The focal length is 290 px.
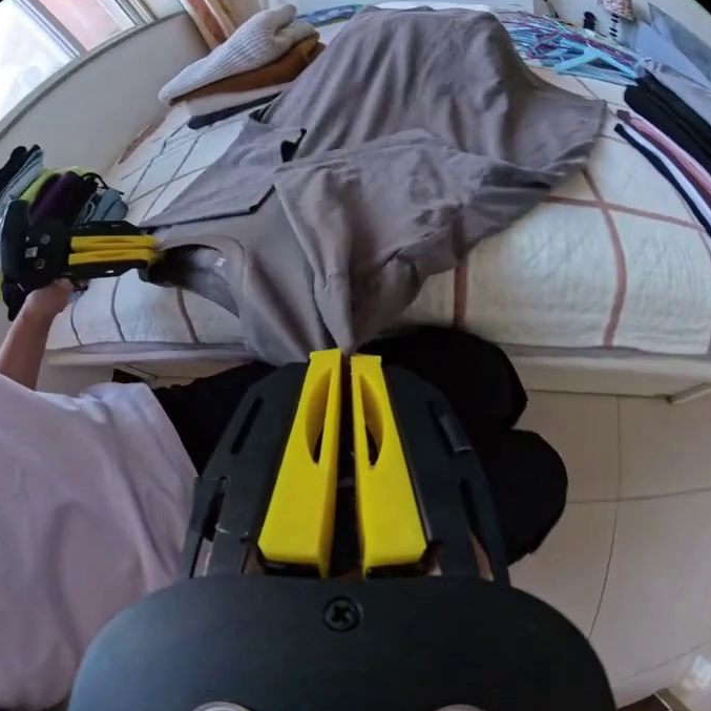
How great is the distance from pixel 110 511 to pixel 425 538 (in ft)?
0.919

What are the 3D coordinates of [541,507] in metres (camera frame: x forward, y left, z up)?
(0.228, -0.184, -0.141)

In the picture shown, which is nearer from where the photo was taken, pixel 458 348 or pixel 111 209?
pixel 458 348

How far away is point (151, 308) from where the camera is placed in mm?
411

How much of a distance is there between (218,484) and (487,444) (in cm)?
27.3

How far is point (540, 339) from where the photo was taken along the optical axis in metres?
0.311

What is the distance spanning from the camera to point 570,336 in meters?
0.295

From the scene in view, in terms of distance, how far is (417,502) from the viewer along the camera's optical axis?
0.066 meters

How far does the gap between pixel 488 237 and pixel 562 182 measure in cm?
14.0

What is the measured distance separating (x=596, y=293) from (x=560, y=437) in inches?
24.53

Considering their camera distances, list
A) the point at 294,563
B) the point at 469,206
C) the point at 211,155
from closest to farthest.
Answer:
the point at 294,563 → the point at 469,206 → the point at 211,155

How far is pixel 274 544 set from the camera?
0.181ft

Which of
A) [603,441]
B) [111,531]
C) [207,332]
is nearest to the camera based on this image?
[111,531]

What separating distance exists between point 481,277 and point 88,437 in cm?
43.8

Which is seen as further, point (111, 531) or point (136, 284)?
point (136, 284)

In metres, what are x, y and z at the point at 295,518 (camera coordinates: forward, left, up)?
(0.061, 0.014, -0.038)

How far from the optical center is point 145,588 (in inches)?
6.35

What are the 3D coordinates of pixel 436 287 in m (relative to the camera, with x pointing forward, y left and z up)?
(0.305, -0.085, 0.073)

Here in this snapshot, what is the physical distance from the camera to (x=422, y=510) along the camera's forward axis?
6.3 centimetres

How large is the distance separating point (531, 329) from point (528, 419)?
56.7 centimetres

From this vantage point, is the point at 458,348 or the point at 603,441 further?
the point at 603,441

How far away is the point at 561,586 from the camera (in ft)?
1.775

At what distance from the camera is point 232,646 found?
3.2 centimetres
